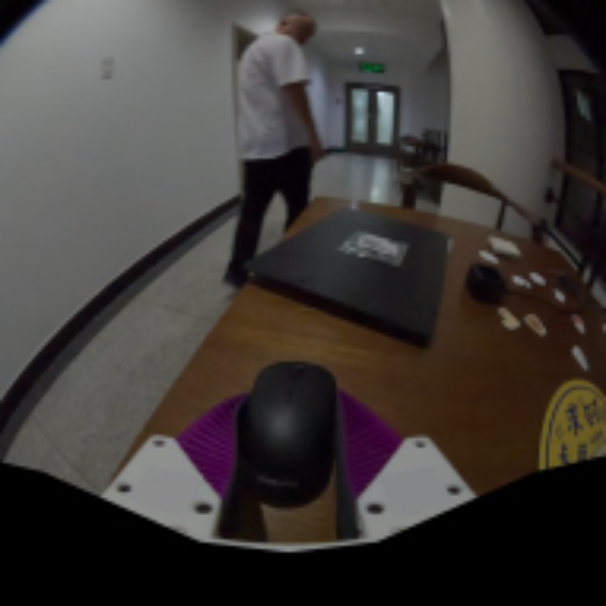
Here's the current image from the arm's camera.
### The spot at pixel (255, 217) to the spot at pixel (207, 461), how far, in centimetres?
Approximately 123 cm.

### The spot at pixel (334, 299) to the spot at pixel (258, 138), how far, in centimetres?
Approximately 92 cm.

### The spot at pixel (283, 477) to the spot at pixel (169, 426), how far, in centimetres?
Approximately 13 cm.

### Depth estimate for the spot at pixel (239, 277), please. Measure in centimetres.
136 cm or so.

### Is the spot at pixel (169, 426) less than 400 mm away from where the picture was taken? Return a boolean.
true

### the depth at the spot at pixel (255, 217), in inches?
Looks like 48 in.

